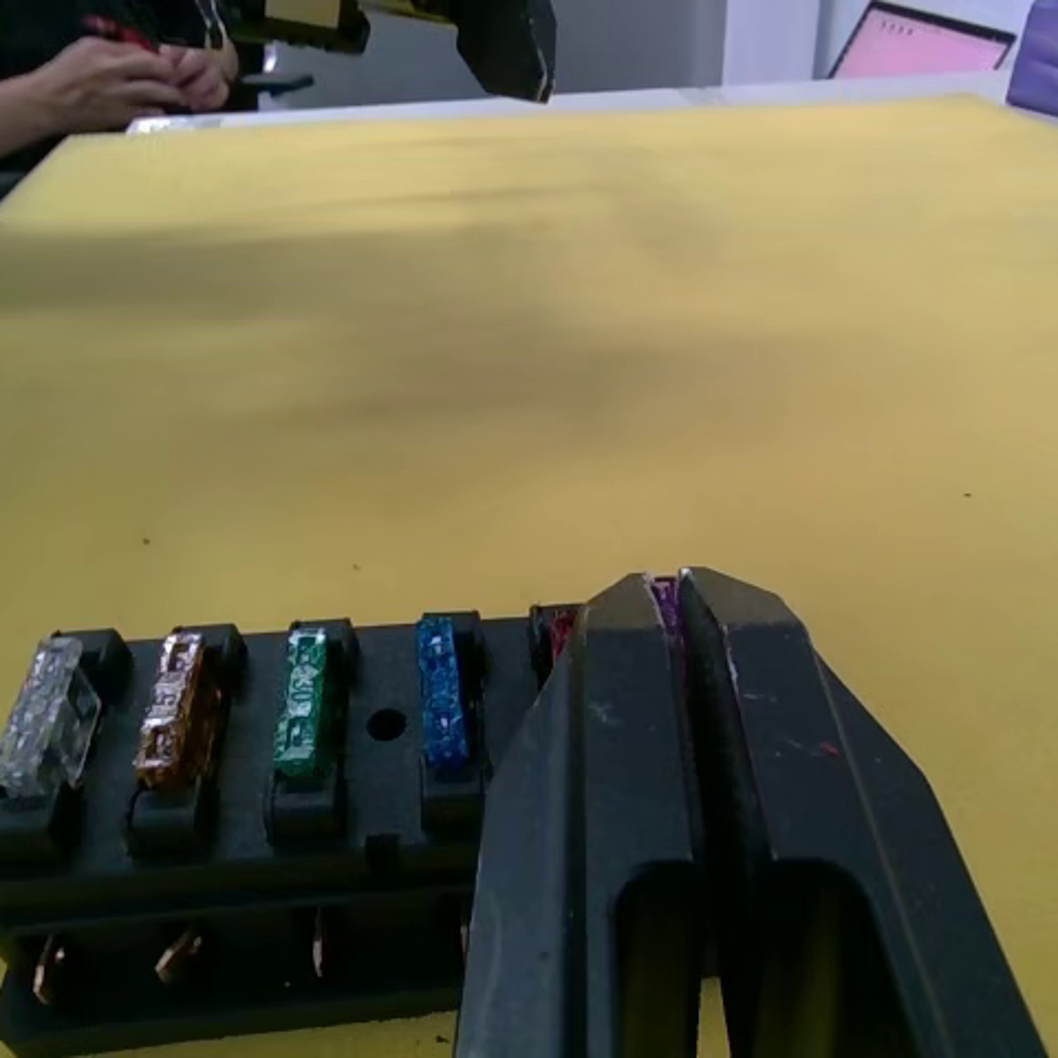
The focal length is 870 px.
Work out how far the small purplish blade-type fuse near 45,743 is from the camera's viewpoint. [centimetres] Around 10.4 cm.
Tell me the distance from the camera to the blue fuse near 441,704. [centimetres] Around 11.0 cm.
What would a ruler say the small purplish blade-type fuse near 45,743 is, lengthwise in centimetres? Around 1.8 cm.
